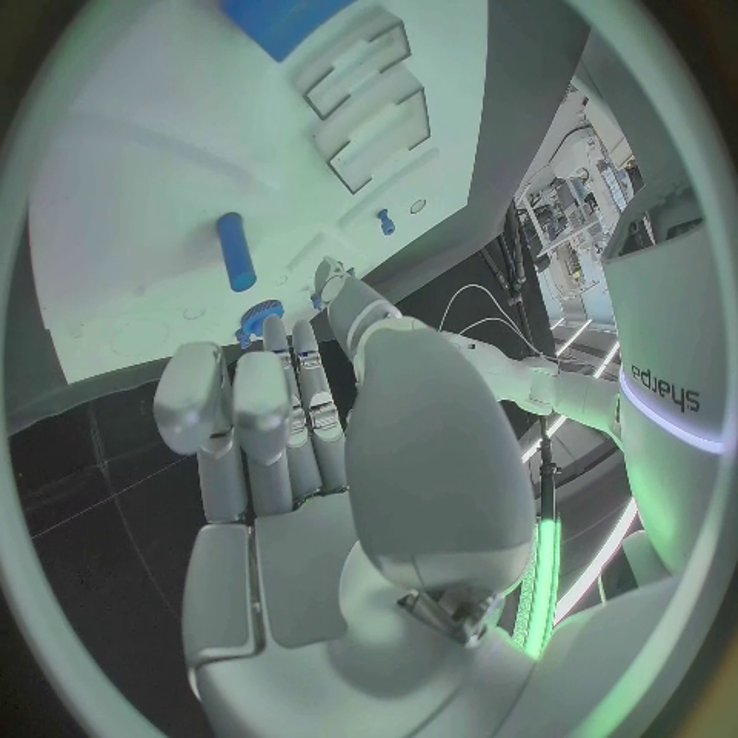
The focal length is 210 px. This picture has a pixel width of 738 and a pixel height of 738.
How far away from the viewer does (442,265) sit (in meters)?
0.562

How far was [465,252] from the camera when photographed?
56.0 centimetres

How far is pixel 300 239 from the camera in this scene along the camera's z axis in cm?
17.7

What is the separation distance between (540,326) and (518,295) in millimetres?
856

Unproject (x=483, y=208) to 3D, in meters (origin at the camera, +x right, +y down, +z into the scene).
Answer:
(0.227, -0.238, 0.304)

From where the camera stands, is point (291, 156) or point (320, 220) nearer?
point (291, 156)

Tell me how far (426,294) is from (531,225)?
127.01 inches

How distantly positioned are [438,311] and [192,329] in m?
0.715

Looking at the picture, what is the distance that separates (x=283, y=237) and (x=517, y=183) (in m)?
0.401

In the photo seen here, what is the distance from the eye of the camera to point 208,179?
79mm

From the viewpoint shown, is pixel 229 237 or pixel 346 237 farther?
pixel 346 237

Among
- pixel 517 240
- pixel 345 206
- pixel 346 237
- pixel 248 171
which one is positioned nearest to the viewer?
pixel 248 171

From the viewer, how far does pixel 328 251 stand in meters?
0.218

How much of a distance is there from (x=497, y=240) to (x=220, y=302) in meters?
0.866

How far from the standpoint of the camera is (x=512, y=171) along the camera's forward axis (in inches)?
8.40

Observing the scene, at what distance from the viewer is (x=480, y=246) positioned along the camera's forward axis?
0.578m

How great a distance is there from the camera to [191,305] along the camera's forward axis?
0.159m

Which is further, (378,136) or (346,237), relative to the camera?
(346,237)

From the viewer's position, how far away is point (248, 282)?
108 millimetres

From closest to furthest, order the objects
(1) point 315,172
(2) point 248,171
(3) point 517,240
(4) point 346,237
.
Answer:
(2) point 248,171, (1) point 315,172, (4) point 346,237, (3) point 517,240

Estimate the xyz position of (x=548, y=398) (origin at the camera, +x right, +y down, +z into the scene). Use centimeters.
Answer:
(46.1, 6.2, 38.8)

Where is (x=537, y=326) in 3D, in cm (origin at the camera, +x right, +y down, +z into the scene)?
(120.6, -22.7, 111.4)

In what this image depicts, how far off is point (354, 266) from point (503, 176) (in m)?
0.262
